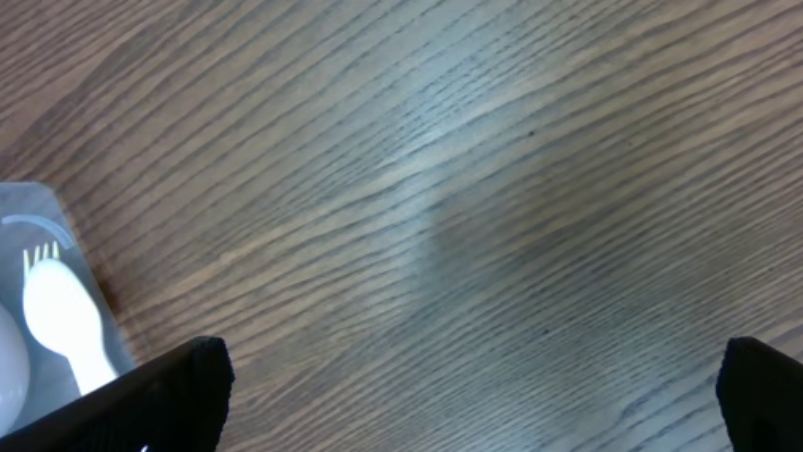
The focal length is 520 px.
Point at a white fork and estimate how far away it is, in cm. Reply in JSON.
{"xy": [64, 314], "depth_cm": 25.6}
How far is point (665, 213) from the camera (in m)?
0.248
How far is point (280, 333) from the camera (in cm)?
26.6
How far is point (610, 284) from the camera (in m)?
0.252
